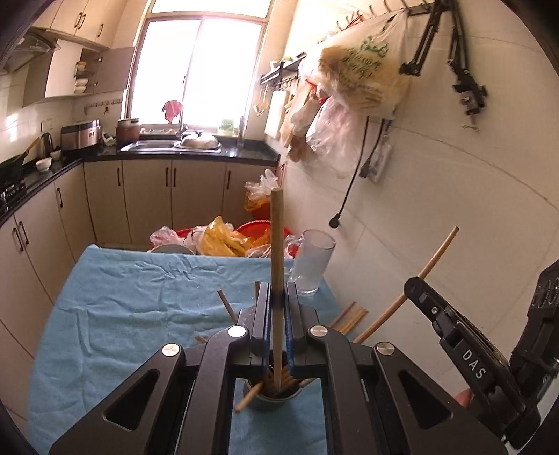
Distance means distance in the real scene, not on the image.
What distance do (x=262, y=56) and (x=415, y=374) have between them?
6.711 feet

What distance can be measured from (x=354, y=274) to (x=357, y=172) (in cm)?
31.4

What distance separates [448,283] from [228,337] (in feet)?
1.444

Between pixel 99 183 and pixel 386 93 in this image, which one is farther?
pixel 99 183

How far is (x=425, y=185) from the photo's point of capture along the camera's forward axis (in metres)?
0.389

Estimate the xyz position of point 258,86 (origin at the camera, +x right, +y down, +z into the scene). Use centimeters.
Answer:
(-16.1, -122.4, 148.8)

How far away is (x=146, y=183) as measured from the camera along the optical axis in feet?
3.987

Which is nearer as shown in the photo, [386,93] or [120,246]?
[386,93]

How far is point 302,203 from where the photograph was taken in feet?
3.298

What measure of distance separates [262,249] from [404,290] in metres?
0.744

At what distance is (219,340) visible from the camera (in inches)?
2.92

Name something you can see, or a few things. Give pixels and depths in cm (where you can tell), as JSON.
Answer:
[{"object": "wooden chopstick", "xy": [277, 245]}, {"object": "blue towel", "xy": [122, 298], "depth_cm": 36.6}, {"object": "red basin", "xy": [255, 226], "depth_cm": 99.1}, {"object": "dark utensil holder", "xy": [276, 401], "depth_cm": 21.1}, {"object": "clear glass mug", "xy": [313, 261]}]

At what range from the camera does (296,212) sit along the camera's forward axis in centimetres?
107.1

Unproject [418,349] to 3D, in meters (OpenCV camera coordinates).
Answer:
(0.320, 0.266, 0.360)

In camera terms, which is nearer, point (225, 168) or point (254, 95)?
point (225, 168)

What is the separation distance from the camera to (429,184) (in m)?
0.375

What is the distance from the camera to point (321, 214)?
2.765 feet

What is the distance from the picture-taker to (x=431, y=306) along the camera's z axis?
12.2cm
